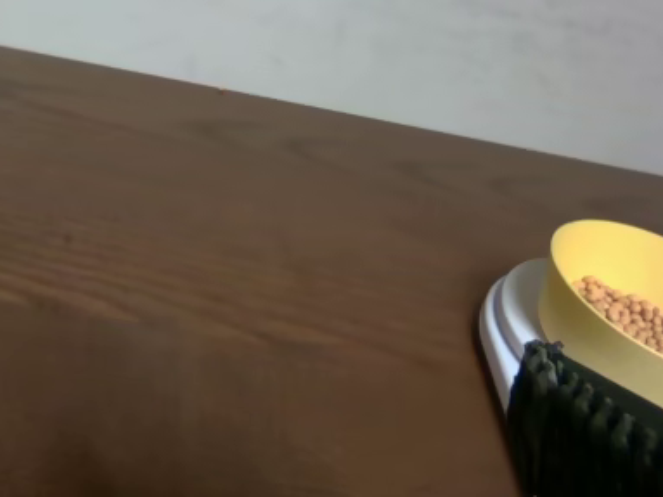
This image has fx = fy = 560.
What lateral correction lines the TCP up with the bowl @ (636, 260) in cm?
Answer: right 23.7
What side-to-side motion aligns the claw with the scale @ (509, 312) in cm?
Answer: right 15.1
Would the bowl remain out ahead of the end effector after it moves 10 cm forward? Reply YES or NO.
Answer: YES
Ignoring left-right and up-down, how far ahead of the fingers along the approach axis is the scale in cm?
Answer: 19.5
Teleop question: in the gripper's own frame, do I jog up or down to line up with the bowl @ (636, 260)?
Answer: down
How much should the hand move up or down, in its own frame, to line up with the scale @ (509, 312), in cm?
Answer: down 14.0
